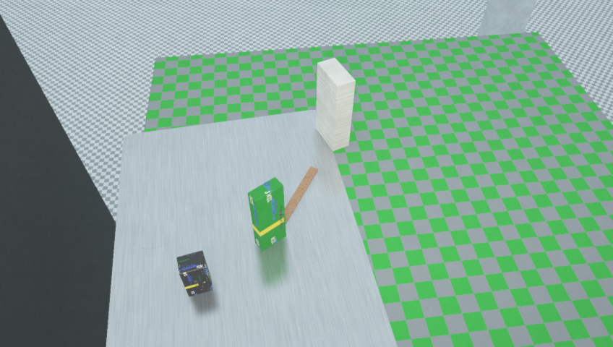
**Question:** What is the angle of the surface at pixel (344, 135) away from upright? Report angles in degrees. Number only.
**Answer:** 0

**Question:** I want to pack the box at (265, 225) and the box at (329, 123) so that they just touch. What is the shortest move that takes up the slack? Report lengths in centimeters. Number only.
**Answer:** 19.4

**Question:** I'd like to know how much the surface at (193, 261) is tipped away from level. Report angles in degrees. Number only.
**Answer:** 0

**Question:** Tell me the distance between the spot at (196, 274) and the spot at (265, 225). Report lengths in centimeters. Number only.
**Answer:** 11.7

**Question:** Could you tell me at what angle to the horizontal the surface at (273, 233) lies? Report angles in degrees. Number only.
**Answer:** 90

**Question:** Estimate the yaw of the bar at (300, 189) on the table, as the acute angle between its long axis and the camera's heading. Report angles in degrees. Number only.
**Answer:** 25

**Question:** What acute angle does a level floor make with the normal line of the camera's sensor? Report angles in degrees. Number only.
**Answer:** 49

